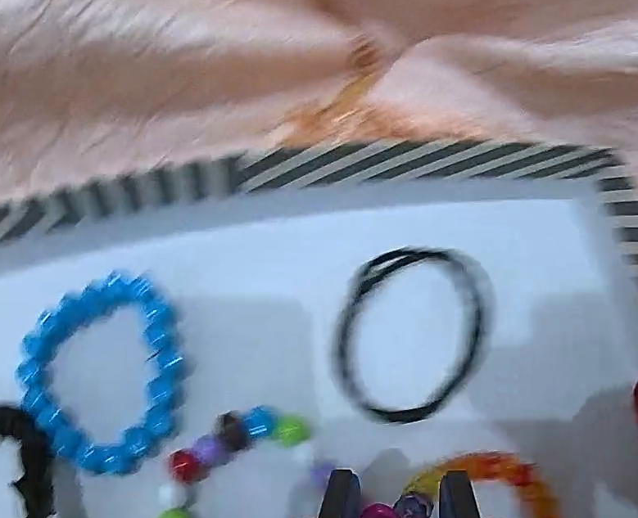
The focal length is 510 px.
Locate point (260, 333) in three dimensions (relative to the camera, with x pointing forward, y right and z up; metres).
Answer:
(0.163, -0.019, -0.024)

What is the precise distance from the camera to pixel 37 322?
0.159 m

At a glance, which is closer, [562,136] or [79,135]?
[79,135]

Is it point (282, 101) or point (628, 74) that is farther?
point (282, 101)

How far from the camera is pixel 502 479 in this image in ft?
0.467

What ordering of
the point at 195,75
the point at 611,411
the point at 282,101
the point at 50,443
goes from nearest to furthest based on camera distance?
the point at 50,443
the point at 611,411
the point at 195,75
the point at 282,101

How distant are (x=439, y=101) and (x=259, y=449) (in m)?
0.157

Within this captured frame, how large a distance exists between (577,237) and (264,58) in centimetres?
14.8

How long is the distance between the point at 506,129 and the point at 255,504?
18.3cm

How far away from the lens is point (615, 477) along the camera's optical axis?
144 mm

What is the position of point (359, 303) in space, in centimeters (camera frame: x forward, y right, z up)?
(17.0, 1.4, -1.5)

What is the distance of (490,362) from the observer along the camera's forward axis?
16.3 centimetres

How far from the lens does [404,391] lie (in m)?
0.156

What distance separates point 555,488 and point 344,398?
0.079 metres

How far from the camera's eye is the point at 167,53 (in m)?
0.163

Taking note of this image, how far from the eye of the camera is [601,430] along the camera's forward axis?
0.501ft

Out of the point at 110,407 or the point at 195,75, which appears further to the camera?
the point at 195,75

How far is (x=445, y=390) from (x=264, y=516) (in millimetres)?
71

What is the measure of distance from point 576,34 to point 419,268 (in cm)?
11.8

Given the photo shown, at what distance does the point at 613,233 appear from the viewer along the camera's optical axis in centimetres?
18.2

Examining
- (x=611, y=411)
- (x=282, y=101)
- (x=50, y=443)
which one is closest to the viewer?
(x=50, y=443)

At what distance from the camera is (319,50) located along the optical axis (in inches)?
7.77

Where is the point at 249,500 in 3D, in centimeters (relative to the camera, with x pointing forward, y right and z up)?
(13.6, -2.3, -7.0)
